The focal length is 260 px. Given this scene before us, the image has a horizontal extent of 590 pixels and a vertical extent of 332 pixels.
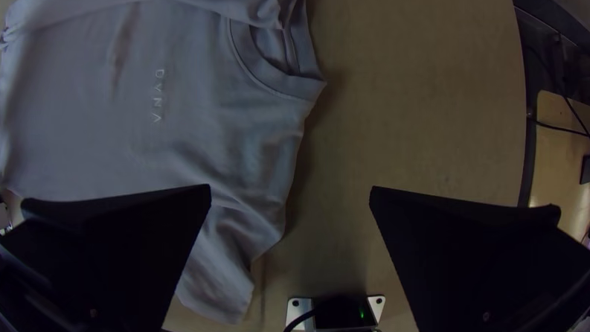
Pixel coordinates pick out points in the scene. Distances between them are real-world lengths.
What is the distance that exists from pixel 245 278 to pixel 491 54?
0.392m

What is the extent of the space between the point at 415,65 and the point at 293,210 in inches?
7.72

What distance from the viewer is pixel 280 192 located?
23.4 centimetres

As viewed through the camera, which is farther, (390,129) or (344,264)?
(344,264)

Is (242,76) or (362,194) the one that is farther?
(362,194)

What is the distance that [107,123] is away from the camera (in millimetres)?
236

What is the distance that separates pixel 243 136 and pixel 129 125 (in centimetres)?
13.7

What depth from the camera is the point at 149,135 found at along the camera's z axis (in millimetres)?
239

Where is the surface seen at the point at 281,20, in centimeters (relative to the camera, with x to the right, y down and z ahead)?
(-1.2, -13.4, 21.0)

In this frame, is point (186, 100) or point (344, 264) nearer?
point (186, 100)

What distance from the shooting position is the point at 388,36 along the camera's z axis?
0.744 ft

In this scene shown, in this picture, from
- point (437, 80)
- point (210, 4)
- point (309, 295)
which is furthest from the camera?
point (309, 295)

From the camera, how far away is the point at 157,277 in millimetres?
69

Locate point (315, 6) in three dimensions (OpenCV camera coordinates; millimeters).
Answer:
(21, -160, 221)

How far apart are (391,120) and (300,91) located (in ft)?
0.321

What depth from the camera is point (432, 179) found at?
0.823 ft

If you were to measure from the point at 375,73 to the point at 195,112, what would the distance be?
7.19 inches

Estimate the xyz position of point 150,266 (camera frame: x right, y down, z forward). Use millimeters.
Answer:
(-44, 33, 66)

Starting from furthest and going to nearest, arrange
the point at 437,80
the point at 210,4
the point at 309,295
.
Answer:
the point at 309,295
the point at 437,80
the point at 210,4

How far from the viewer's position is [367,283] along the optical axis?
0.270m

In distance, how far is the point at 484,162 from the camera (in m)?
0.249

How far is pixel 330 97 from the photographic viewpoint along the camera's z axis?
0.236m

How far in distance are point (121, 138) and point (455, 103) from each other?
376 mm
